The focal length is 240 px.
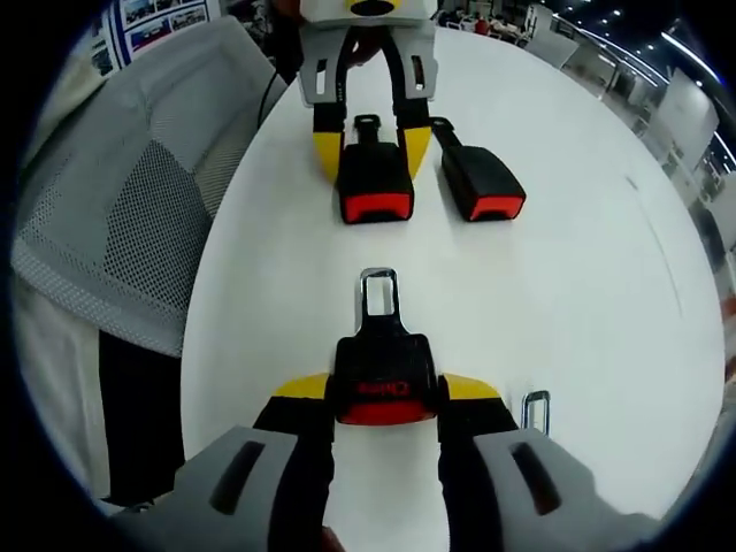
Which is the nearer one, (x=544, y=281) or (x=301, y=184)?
(x=544, y=281)

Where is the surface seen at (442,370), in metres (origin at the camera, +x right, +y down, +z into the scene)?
(0.039, 0.056, 0.131)

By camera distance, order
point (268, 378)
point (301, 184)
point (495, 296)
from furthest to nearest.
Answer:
point (301, 184), point (495, 296), point (268, 378)

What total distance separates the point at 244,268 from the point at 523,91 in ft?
2.051

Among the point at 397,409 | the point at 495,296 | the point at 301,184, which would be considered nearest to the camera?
the point at 397,409

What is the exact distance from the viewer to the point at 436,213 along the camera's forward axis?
0.185 metres

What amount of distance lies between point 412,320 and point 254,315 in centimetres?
10.1

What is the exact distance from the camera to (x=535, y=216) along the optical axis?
0.190m

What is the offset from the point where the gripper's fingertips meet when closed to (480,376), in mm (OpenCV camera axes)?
(60, 0, 3)

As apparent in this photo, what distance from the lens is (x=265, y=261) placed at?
163 mm

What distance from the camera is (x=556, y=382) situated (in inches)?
4.85

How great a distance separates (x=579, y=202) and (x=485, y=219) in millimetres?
169

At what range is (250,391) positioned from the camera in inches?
4.79

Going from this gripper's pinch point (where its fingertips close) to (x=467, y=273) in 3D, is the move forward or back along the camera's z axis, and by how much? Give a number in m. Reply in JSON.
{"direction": "forward", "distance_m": 0.036}

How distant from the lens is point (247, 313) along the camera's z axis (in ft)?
0.474

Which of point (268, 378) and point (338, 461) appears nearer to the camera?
point (338, 461)

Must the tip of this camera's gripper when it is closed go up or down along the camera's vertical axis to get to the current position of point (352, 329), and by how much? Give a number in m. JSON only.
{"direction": "up", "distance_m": 0.029}

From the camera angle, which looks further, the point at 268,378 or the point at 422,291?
the point at 422,291

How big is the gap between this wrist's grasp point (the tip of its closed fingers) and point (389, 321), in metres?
0.037

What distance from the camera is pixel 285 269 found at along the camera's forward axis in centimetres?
16.0

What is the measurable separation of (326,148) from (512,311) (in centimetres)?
17.4

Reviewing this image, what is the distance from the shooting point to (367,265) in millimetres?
162

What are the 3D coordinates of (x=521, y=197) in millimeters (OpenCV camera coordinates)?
(112, -60, 156)

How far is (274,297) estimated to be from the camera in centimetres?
15.1

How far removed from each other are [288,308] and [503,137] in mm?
323

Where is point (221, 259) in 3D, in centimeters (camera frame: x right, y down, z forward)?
(-12.0, -1.2, 16.3)

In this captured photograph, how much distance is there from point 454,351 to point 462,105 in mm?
355
